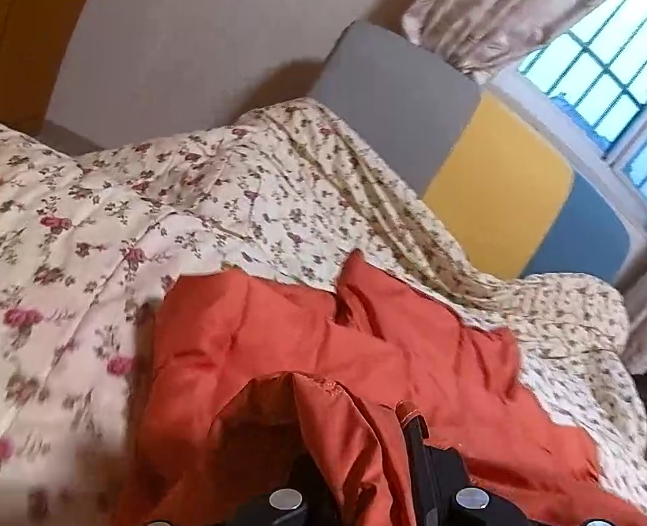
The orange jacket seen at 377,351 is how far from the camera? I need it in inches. approximately 12.9 in
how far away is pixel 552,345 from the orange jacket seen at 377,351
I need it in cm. approximately 101.6 cm
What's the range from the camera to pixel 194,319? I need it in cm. approximately 25.7 cm
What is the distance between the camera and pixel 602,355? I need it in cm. approximately 106.9 cm
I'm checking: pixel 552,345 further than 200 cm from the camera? nope
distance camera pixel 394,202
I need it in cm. approximately 98.5 cm
